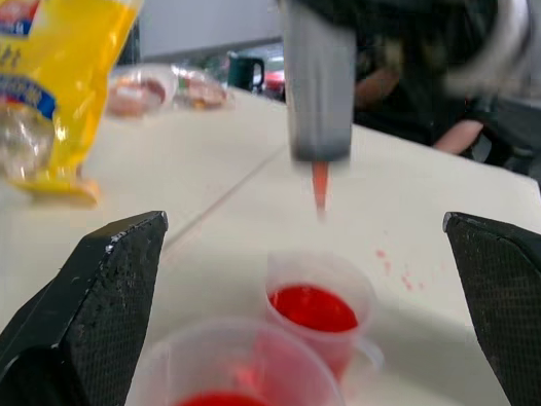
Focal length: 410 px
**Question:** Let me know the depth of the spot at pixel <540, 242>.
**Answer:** 7.3 centimetres.

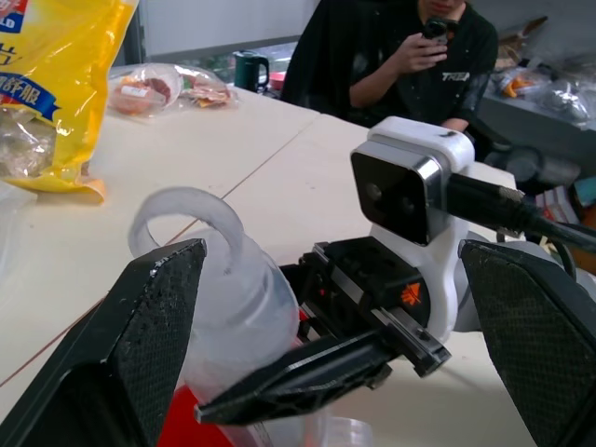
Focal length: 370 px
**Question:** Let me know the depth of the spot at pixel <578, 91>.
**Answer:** 131.4 centimetres.

